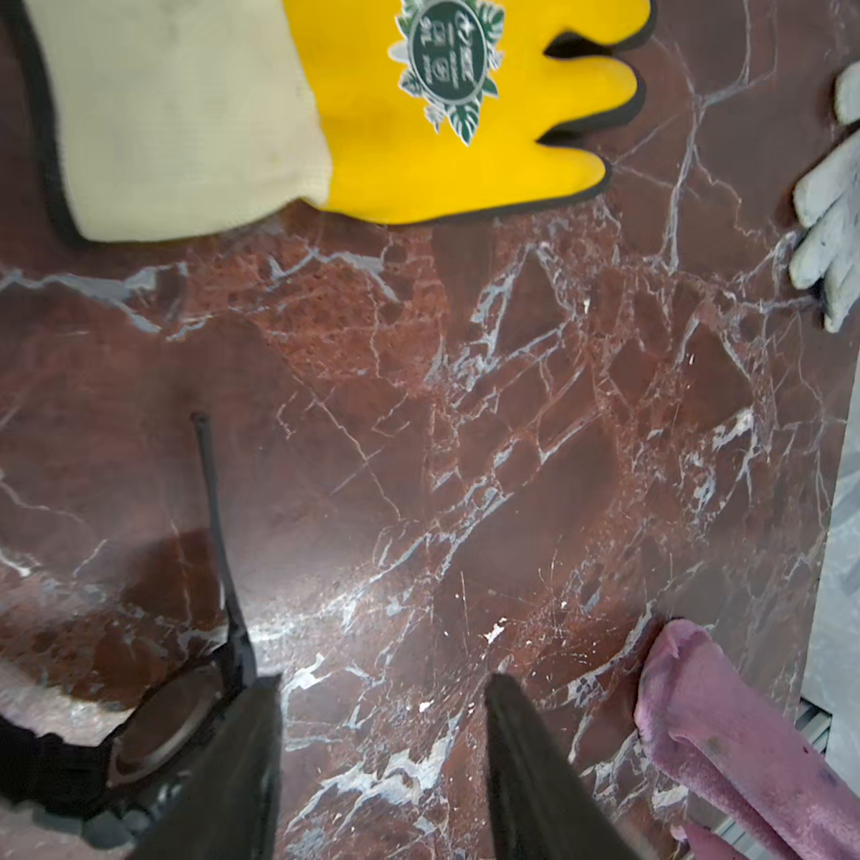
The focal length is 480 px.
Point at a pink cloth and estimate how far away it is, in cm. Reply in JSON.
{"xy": [719, 739], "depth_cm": 28.0}
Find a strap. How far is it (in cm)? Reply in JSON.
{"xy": [26, 760], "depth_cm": 13.7}
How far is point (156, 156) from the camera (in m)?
0.13
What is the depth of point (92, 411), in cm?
14.9
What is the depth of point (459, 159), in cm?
16.8
